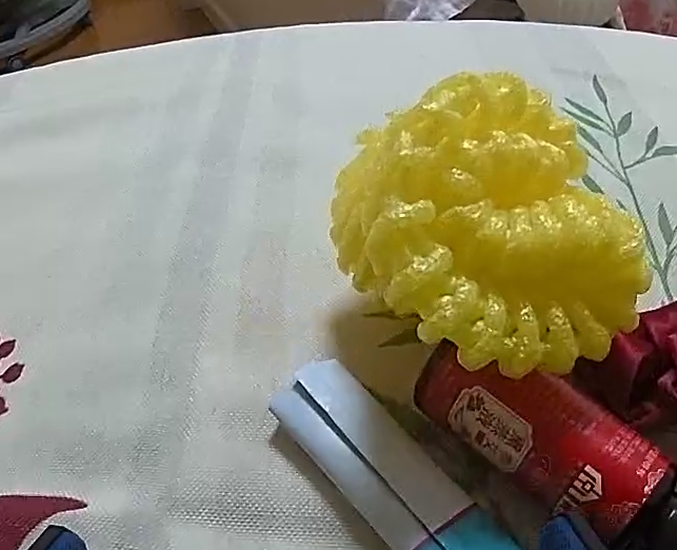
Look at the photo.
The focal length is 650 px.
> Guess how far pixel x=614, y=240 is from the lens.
about 10.6 cm
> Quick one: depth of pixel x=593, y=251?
about 10.4 cm
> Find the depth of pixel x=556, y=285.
about 10.4 cm
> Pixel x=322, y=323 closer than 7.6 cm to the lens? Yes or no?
no
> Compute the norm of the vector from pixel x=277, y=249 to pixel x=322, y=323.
about 3.2 cm
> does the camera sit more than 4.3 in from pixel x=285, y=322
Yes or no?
yes
